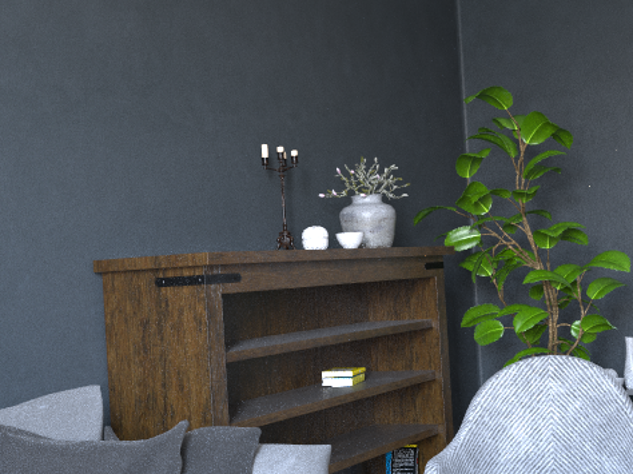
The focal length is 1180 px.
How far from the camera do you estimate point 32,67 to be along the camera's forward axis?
3759 millimetres

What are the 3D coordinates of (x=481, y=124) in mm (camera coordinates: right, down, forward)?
(939, -638, 6693)

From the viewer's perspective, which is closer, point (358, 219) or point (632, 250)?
point (358, 219)

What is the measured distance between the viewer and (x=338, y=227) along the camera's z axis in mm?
5386

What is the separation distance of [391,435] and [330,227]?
0.97 meters

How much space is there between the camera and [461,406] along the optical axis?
6459 millimetres

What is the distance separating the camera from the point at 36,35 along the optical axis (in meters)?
3.78

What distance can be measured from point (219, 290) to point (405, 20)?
2.79m

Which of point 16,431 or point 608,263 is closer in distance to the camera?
point 16,431

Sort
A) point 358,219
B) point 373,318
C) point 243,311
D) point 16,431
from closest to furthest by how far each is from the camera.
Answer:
point 16,431
point 243,311
point 358,219
point 373,318

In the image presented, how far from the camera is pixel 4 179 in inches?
143

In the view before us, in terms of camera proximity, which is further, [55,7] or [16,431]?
[55,7]

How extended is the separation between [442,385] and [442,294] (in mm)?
407

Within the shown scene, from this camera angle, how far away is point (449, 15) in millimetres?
6666

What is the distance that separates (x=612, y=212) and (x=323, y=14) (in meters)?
2.02

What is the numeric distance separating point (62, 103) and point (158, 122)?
0.49 m

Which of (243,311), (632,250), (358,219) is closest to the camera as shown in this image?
(243,311)

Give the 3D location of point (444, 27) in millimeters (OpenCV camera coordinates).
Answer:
(713, -1170, 6589)

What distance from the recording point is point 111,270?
3869 mm

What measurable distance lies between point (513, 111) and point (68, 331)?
3509 millimetres

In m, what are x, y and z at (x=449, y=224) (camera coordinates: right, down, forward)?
(0.73, -0.07, 6.48)

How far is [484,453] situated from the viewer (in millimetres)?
3235

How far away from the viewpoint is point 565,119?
21.1 ft
